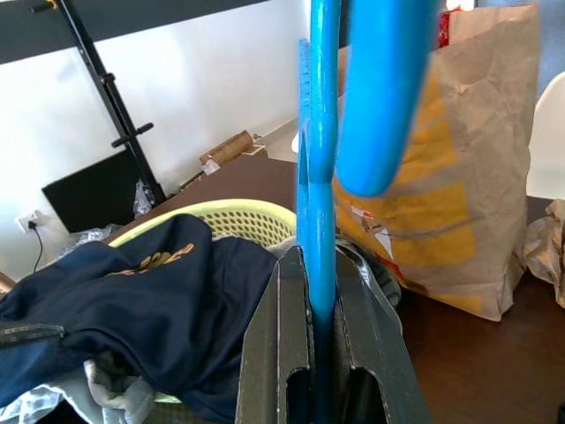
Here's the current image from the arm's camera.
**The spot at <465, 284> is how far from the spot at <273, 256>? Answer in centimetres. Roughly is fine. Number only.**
17

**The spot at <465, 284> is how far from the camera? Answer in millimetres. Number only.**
311

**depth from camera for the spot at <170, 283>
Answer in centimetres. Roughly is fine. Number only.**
31

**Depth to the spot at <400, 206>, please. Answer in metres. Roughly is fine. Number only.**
0.30

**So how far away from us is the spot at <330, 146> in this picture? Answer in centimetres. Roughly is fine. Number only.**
7

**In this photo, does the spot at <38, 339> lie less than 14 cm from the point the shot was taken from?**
no

